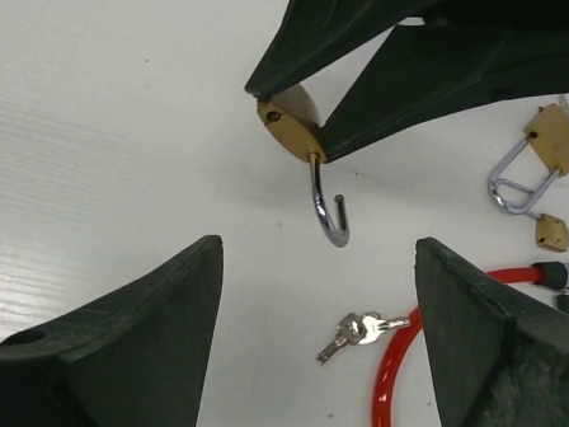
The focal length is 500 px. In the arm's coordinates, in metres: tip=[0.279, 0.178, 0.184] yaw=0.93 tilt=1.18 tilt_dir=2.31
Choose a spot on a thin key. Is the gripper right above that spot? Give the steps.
Thin key: at (375, 325)
Spot straight below the gripper: (194, 287)
Gap right in the image ≈ 0.124 m
Gap up in the image ≈ -0.022 m
Image right, in the arm's axes = (cos(yaw), sin(yaw)) = (cos(0.93), sin(0.93)) = (0.598, 0.802)
Image up, in the arm's axes = (-sin(yaw), cos(yaw)) = (-0.802, 0.598)
Move = gap right × image right + gap up × image up = 0.124 × (0.598, 0.802) + (-0.022) × (-0.802, 0.598) = (0.092, 0.086) m
Goal = tip + move = (0.279, 0.178) + (0.092, 0.086) = (0.371, 0.264) m
Distance to move = √(0.092² + 0.086²) = 0.126 m
Lined up (within 0.02 m)? 0.126 ≥ 0.02, so no
